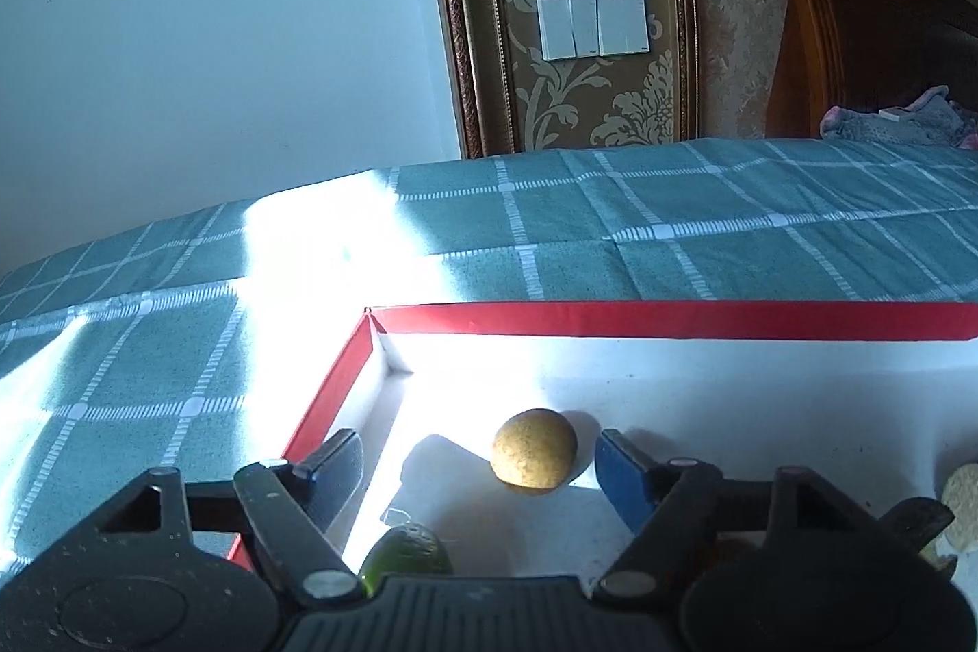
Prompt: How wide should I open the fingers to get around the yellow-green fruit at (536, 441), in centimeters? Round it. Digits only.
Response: 3

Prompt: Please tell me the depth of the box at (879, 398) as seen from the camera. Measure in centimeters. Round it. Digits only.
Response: 17

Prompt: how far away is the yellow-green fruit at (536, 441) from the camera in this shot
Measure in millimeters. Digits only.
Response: 160

